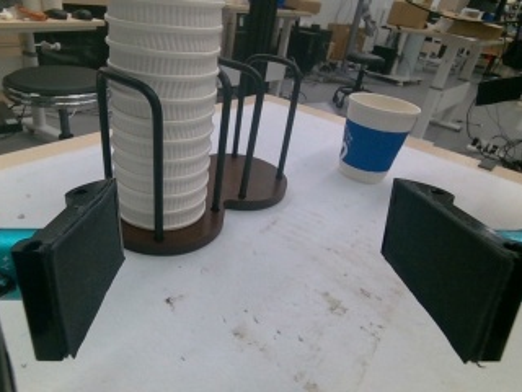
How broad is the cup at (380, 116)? 6.2 centimetres.
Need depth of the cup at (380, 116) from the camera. 38.5 centimetres.
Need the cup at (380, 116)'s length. 10.9 centimetres.
